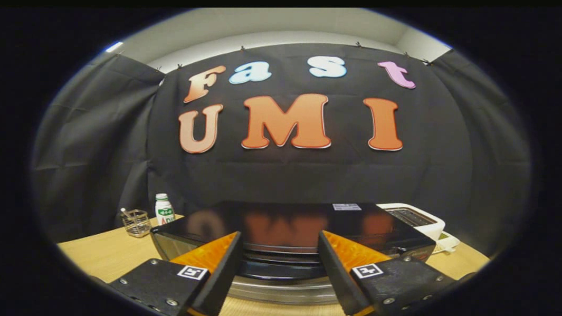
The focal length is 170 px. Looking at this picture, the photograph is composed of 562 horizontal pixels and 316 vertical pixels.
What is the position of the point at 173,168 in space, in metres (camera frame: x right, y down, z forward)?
(-0.631, 0.053, 0.873)

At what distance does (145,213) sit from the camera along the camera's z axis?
0.416 m

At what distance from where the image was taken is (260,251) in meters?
0.134

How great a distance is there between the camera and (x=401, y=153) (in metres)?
0.680

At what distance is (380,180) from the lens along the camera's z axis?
69.5cm

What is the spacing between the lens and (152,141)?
0.888m

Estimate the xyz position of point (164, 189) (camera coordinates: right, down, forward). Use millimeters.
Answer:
(-707, 198, 861)

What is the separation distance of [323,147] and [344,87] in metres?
0.366

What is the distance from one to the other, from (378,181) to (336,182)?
20.5 cm

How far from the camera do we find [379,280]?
0.052m

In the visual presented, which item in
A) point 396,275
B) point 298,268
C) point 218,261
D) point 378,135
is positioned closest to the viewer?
point 396,275

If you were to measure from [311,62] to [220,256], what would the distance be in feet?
3.214

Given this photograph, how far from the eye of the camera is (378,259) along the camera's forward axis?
81 millimetres

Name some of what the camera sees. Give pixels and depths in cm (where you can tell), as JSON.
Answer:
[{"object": "white appliance", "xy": [416, 218]}, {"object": "toaster oven", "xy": [287, 227]}, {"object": "white bottle", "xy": [163, 209], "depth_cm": 38.9}, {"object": "small wire basket", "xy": [136, 222]}, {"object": "pale metal bar", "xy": [282, 290]}, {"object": "counter", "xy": [107, 254]}]

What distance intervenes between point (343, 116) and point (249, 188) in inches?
23.06

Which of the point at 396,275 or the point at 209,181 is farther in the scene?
the point at 209,181

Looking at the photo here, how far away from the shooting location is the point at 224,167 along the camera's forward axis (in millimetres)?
834
